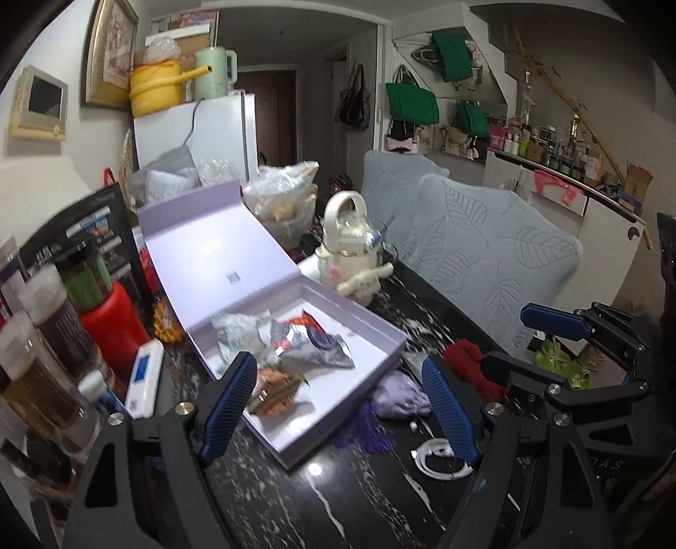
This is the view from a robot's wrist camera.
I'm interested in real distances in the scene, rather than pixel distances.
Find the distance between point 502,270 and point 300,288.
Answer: 428 mm
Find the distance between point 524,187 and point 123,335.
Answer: 1844 mm
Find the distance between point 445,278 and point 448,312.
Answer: 158 mm
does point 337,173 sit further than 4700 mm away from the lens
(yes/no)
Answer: no
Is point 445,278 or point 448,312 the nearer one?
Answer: point 448,312
